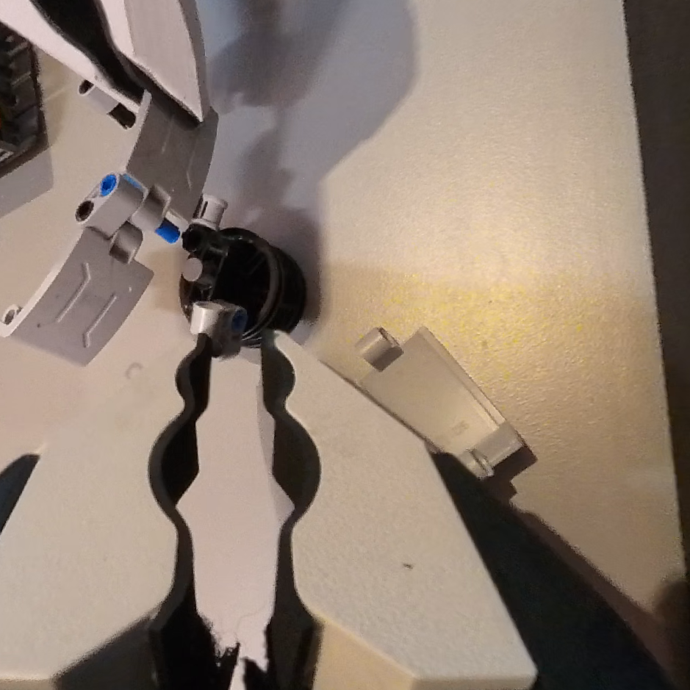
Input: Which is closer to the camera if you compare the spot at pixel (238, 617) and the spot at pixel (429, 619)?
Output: The spot at pixel (429, 619)
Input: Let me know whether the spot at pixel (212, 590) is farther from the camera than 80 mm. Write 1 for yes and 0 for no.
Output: 1
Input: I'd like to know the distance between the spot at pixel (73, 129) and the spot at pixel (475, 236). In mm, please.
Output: 151 mm
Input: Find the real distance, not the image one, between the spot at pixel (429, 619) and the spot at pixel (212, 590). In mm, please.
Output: 119 mm
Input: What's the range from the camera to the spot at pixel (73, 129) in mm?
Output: 212 mm
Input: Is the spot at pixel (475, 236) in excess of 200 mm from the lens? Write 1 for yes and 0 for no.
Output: 0
